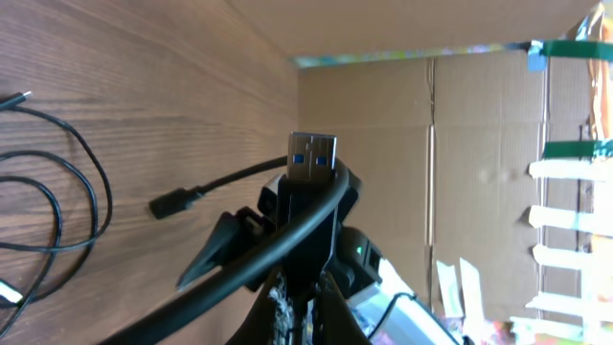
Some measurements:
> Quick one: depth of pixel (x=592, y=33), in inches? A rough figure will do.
The z-distance from the camera to pixel (x=592, y=33) is 33 inches.
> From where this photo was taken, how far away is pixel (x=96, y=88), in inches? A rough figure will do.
The distance between the lens and pixel (x=96, y=88) is 14 inches.
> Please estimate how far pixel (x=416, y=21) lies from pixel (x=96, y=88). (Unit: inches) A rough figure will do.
From pixel (x=416, y=21) to pixel (x=96, y=88) it is 27 inches.
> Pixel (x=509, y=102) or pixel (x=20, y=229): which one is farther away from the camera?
Of pixel (x=509, y=102) and pixel (x=20, y=229), the more remote from the camera is pixel (x=509, y=102).
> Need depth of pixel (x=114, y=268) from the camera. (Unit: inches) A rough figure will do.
Along the camera's viewing axis, pixel (x=114, y=268) is 15 inches out.
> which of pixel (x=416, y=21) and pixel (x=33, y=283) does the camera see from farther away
As for pixel (x=416, y=21) and pixel (x=33, y=283), the farther away is pixel (x=416, y=21).
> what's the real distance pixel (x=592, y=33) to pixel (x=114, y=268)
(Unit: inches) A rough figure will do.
distance from pixel (x=592, y=33) to pixel (x=114, y=268) is roughly 48 inches
